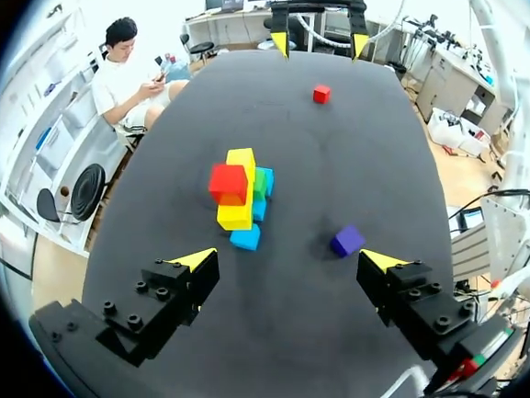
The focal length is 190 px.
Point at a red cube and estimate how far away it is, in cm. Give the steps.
Pixel: (228, 184)
Edges: (226, 205), (229, 165)
Span in pixels = √((229 − 226)² + (205 − 165)²) = 40 px
True span ≈ 3.9 cm
Distance = focal length × true span ÷ span in pixels = 190 × 3.9 ÷ 40 = 18.5 cm
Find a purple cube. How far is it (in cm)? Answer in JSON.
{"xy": [348, 241], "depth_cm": 23.0}
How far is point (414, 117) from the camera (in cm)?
41.9
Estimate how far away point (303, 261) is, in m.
0.246
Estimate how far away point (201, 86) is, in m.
0.480
